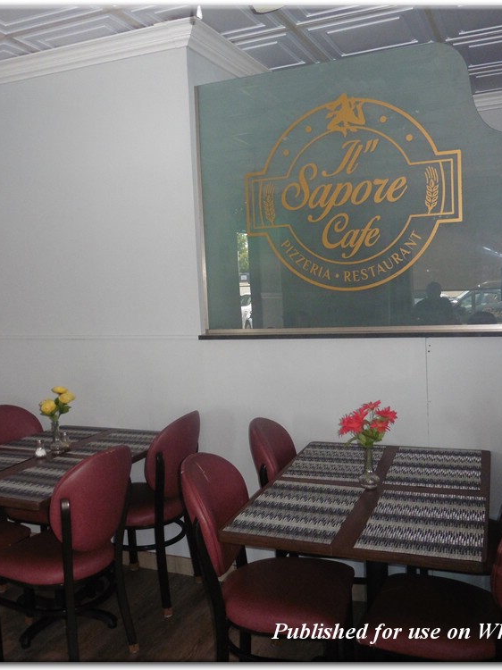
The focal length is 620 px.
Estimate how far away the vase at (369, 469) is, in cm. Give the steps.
Endpoints: (369, 446), (369, 489)
True size: about 15.1 cm
Size in the image = 489 - 446 = 43 px
Depth = focal length * true size / size in the image = 620 * 15.1 / 43 = 217.7 cm
